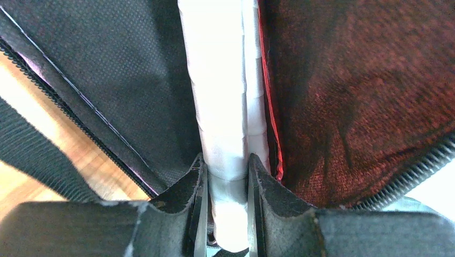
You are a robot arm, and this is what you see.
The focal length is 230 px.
The lateral offset of the zipper teeth near (438, 157) from the gripper fingertips is 73 millimeters right.
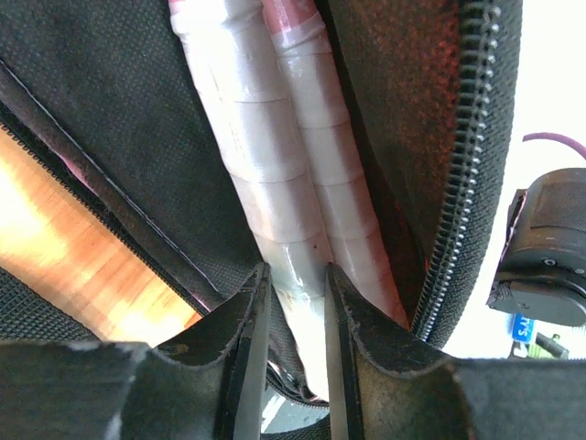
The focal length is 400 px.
The lateral offset of the zipper teeth near (478, 23) from the gripper fingertips is 34 millimeters right.
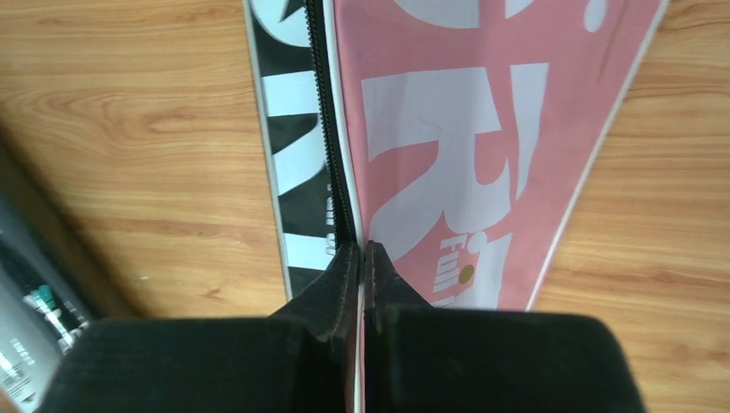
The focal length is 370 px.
The lateral offset of the pink cover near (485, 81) from the gripper fingertips is 78 millimeters right.
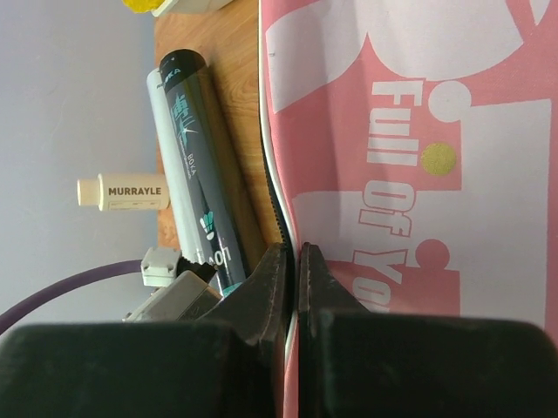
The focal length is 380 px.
The lateral offset of the pink cover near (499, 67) from the gripper fingertips is 90 millimeters right.
